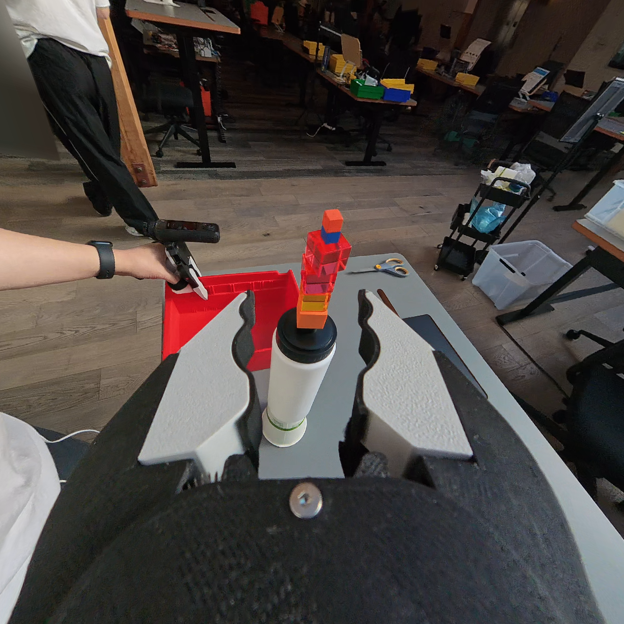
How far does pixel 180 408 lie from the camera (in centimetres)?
7.2

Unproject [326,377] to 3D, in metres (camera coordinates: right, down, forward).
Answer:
(0.034, 0.147, 0.596)

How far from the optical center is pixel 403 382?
80mm

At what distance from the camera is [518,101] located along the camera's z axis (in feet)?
11.787

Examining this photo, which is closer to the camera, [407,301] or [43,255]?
[43,255]

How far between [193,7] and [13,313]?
9.834 ft

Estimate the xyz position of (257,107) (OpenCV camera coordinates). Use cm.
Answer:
(-84.4, -319.4, 420.9)

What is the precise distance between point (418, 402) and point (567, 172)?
639.0cm

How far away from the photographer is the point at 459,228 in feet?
6.256

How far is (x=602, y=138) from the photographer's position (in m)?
3.733

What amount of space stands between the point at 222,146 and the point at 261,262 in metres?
2.059

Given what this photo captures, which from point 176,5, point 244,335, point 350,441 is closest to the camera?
point 244,335

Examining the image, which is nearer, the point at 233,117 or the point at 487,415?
the point at 487,415

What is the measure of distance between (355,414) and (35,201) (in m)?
2.914

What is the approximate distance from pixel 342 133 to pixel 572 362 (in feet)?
12.926

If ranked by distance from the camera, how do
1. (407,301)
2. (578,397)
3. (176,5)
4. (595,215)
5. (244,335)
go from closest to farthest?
(244,335) → (407,301) → (578,397) → (595,215) → (176,5)

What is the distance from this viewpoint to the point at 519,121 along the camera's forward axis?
13.377 feet

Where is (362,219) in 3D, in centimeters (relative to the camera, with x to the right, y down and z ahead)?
(47.8, -87.0, 252.1)

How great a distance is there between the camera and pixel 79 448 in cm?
46.5

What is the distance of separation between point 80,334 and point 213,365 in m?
1.726

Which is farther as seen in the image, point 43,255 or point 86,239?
point 86,239

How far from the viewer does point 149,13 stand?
71.97 inches

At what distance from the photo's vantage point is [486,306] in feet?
6.553
